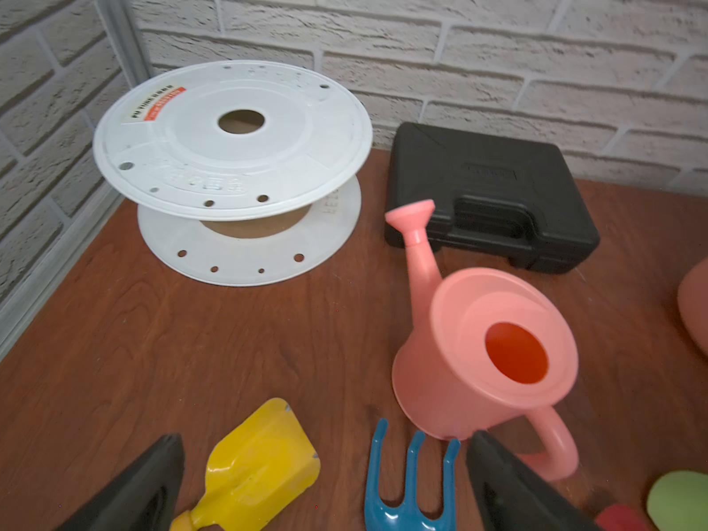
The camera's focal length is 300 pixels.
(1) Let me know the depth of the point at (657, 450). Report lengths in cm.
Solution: About 29.8 cm.
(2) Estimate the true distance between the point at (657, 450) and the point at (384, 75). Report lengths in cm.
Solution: About 52.5 cm.
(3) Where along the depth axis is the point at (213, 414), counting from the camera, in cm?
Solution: About 25.9 cm.
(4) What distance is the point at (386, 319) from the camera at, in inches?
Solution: About 13.2 in.
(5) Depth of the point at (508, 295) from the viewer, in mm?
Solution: About 215 mm.
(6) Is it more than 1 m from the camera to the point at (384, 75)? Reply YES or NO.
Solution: NO.
